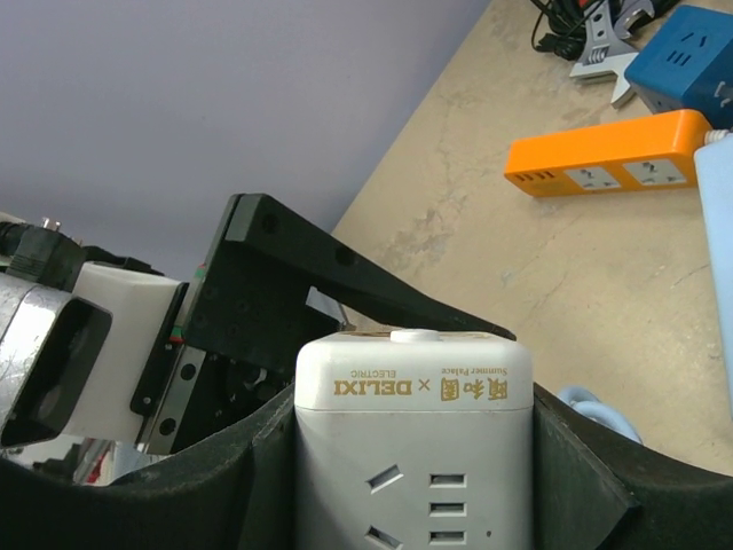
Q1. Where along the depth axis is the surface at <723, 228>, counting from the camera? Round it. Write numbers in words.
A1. Ten inches

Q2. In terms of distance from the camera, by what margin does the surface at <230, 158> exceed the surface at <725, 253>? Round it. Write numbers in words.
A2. Seventeen inches

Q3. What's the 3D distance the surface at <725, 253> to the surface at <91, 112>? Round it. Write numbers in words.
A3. Twenty-six inches

